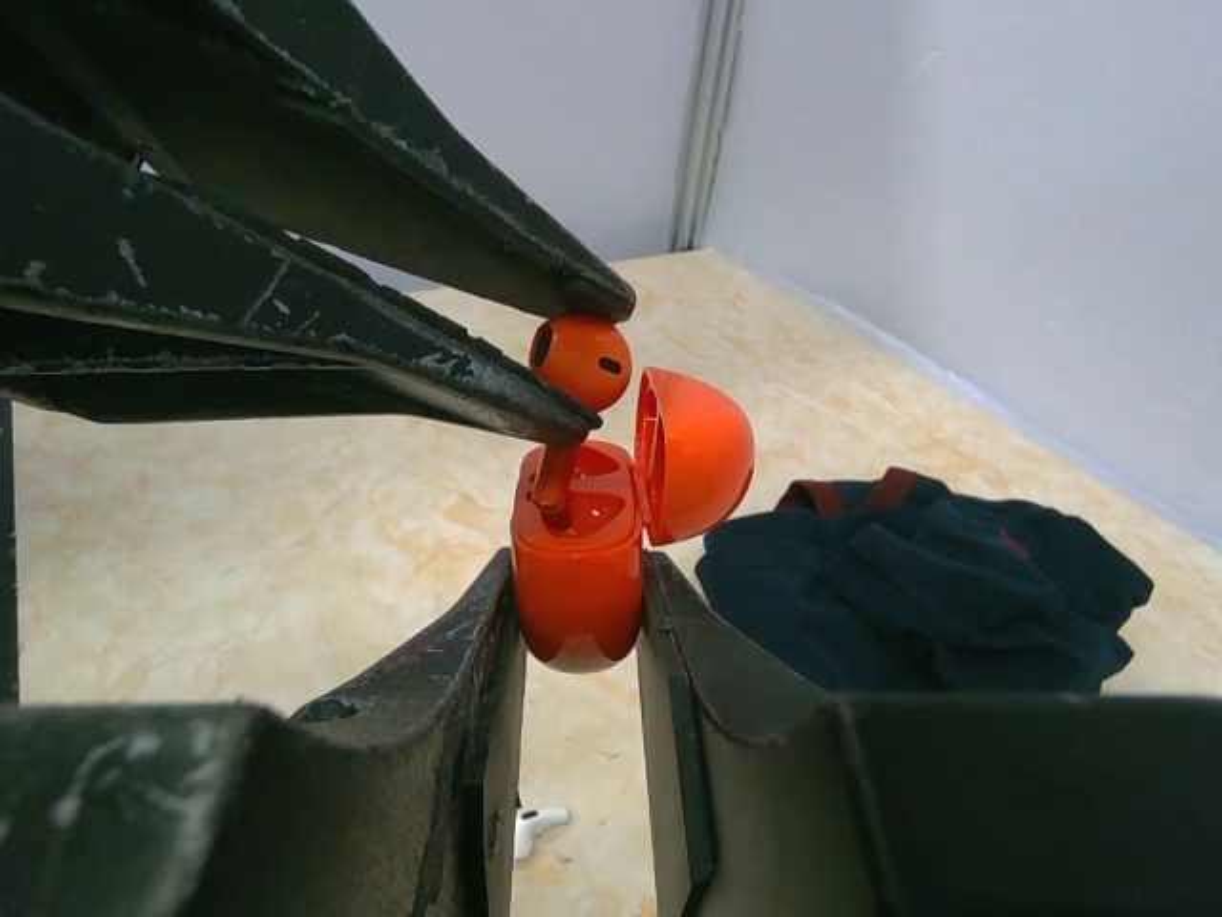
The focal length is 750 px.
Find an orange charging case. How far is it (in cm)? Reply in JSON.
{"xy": [684, 476], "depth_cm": 10.7}
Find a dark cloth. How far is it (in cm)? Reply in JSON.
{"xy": [892, 583], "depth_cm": 37.2}
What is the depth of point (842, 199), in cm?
76.2
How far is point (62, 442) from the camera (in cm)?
50.2
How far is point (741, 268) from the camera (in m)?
0.87
